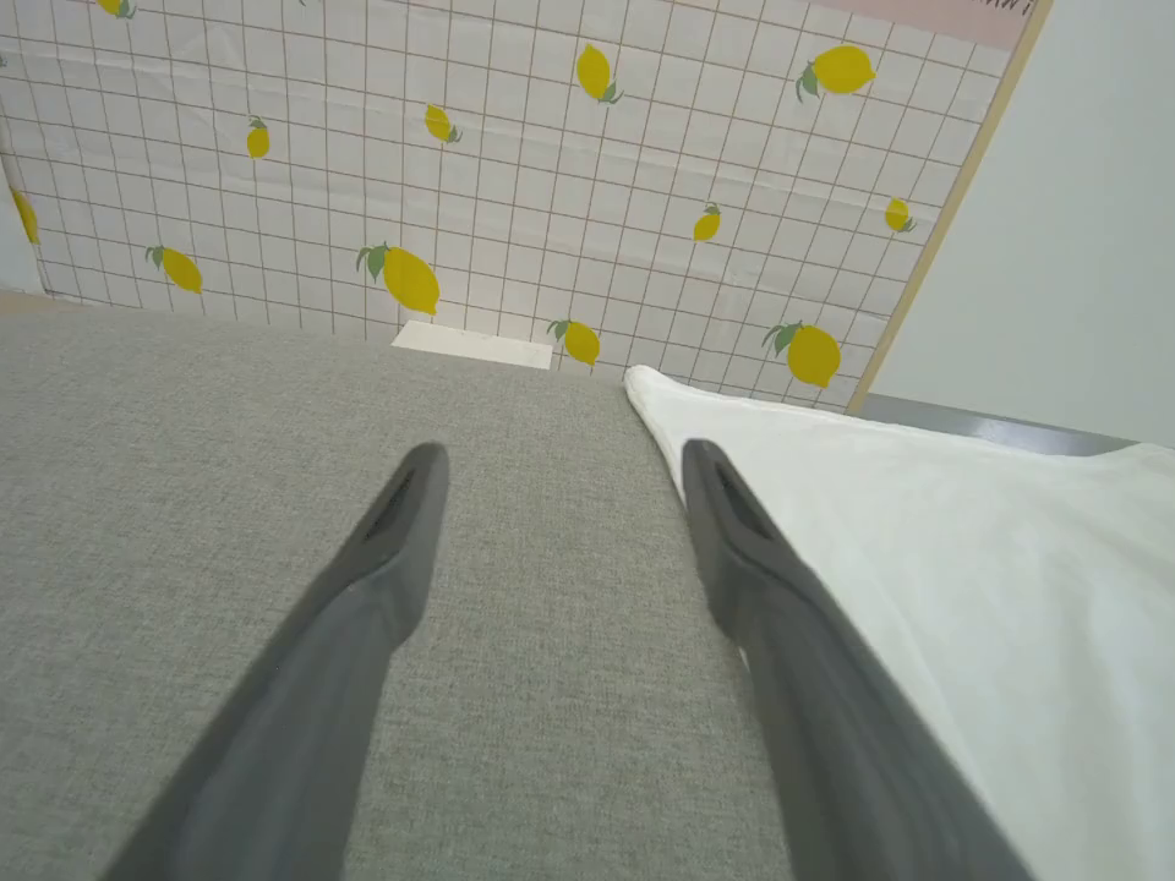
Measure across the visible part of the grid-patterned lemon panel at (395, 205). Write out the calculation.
Physical size: about 126.9 cm
Opposite edges: (32, 205), (952, 205)
Size in pixels = 952 - 32 = 920 px
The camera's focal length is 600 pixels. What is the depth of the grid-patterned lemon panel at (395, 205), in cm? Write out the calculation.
Distance from the camera = focal length * physical size / size in pixels = 600 * 126.9 / 920 = 82.8 cm
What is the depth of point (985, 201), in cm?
89.0
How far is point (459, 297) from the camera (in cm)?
87.1
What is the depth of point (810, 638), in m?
0.070
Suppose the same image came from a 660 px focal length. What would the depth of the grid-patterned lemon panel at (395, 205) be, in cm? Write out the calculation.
Distance from the camera = focal length * physical size / size in pixels = 660 * 126.9 / 920 = 91.0 cm
